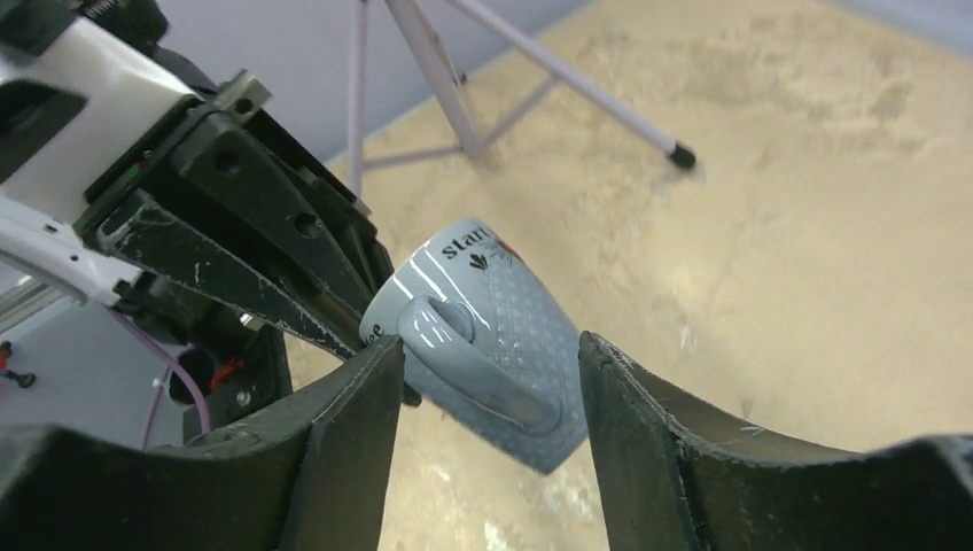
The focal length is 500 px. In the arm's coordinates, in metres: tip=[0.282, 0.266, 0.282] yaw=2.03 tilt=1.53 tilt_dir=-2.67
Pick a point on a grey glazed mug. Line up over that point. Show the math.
Grey glazed mug: at (474, 315)
Spot straight below the gripper: (507, 396)
Offset right in the picture ≈ -0.007 m
Offset up in the picture ≈ 0.026 m
Picture right, in the arm's axes = (cos(yaw), sin(yaw)) = (cos(2.03), sin(2.03)) = (-0.443, 0.896)
Picture up, in the arm's axes = (-sin(yaw), cos(yaw)) = (-0.896, -0.443)
Move = offset right × picture right + offset up × picture up = -0.007 × (-0.443, 0.896) + 0.026 × (-0.896, -0.443) = (-0.020, -0.018) m
New position = tip + move = (0.282, 0.266) + (-0.020, -0.018) = (0.262, 0.248) m
Distance to move = √((-0.020)² + (-0.018)²) = 0.027 m
Already lined up (within 0.02 m)? 0.027 ≥ 0.02, so no
